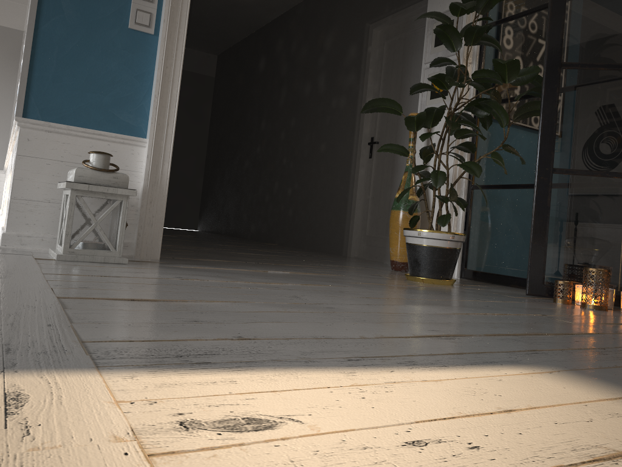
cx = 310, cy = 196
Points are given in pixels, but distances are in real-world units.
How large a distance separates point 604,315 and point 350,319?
4.67ft

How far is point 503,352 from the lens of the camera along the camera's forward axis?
1231 mm

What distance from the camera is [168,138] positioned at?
8.96 ft

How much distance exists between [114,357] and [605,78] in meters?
2.75

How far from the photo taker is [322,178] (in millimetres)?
5694

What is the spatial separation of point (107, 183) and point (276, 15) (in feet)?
17.7

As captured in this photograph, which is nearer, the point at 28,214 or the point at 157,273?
the point at 157,273

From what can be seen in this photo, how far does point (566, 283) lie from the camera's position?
257cm

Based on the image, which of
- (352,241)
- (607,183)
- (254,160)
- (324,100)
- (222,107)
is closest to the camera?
(607,183)

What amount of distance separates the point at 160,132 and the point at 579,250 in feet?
7.20

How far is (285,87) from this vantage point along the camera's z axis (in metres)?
6.74

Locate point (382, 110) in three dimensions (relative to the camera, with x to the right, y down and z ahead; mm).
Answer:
(439, -530, 3304)

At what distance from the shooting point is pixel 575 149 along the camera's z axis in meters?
2.75

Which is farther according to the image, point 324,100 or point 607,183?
point 324,100

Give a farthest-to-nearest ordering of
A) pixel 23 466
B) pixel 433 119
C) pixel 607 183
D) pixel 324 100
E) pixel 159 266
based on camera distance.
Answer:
1. pixel 324 100
2. pixel 433 119
3. pixel 607 183
4. pixel 159 266
5. pixel 23 466

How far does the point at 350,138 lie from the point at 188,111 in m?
4.44

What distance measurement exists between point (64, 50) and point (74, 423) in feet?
7.63

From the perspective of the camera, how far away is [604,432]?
74 centimetres

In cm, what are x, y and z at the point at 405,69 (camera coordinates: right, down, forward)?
(86, -116, 491)

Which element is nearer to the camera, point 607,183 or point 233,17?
point 607,183

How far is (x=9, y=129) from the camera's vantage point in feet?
25.1

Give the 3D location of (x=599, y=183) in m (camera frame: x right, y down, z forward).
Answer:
(1.46, -0.07, 2.71)

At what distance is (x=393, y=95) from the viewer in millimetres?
5010
